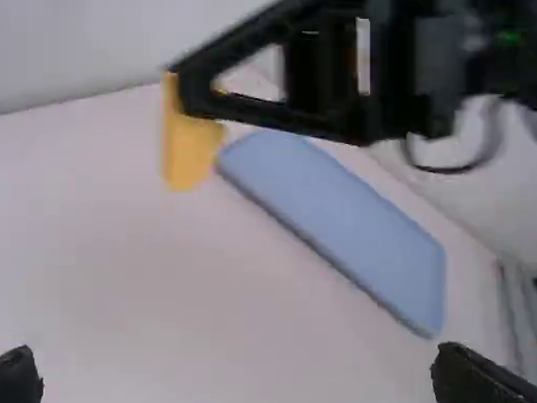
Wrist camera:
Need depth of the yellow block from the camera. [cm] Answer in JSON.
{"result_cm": 18.3}
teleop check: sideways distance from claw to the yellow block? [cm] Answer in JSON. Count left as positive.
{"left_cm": 2.0}
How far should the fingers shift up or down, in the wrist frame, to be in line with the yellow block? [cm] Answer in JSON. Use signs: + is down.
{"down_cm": -2.4}
